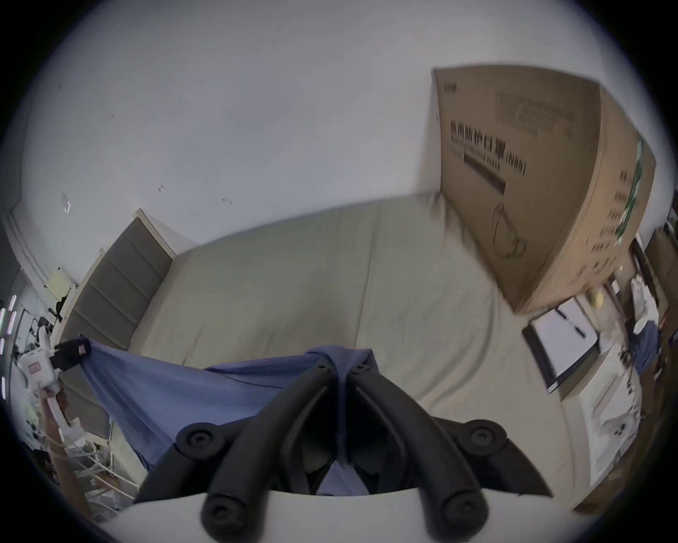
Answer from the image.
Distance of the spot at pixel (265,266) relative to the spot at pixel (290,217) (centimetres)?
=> I get 29.8 cm.
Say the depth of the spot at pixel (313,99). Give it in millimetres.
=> Maybe 513 mm.
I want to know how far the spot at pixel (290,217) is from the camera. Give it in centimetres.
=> 86.1 cm.
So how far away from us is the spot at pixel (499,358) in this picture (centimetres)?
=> Looks like 30.4 cm.
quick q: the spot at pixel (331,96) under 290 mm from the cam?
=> no
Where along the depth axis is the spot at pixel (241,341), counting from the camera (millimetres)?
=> Around 480 mm.
